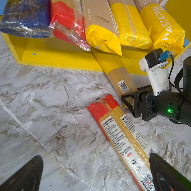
fingertip-to-red spaghetti pack at (119, 132) distance ... 18.6 centimetres
